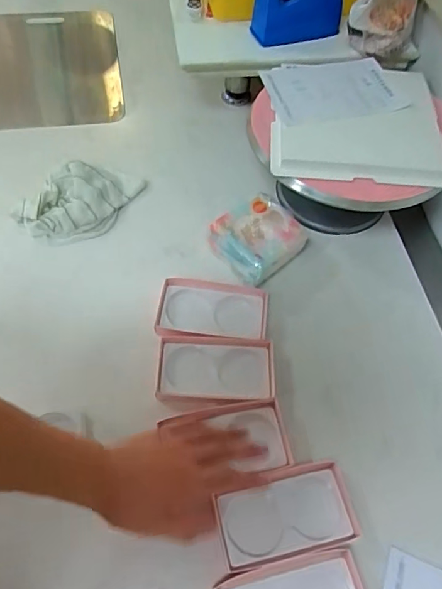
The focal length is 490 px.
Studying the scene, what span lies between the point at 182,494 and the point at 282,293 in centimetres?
32.2

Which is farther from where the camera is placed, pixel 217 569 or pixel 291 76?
pixel 291 76

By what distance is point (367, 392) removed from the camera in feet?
2.084

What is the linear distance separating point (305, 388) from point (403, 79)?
0.491m

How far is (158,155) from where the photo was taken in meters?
0.826

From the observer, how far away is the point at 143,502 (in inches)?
17.90

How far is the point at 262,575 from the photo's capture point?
1.674 feet

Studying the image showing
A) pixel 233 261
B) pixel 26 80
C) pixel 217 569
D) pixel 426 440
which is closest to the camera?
pixel 217 569

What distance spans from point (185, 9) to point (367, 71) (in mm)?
330

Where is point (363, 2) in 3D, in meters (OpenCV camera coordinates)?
(0.204, -0.419, 0.680)

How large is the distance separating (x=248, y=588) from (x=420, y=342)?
1.167 feet

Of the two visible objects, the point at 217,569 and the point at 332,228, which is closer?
the point at 217,569

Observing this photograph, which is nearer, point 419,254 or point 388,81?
point 388,81

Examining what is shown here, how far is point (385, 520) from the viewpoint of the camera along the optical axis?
55.9 cm

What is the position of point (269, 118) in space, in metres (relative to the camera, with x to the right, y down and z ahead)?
(0.072, -0.265, 0.716)

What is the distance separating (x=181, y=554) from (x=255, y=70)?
26.42 inches

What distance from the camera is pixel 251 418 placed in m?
0.586

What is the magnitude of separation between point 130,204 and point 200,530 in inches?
18.93

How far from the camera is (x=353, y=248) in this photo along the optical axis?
0.738 metres

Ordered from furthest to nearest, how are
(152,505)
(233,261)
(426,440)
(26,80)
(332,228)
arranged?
(26,80) > (332,228) > (233,261) > (426,440) > (152,505)

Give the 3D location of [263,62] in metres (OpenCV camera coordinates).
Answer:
(0.067, -0.371, 0.756)

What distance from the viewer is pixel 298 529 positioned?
1.747ft

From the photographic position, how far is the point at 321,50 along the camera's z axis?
0.780 m
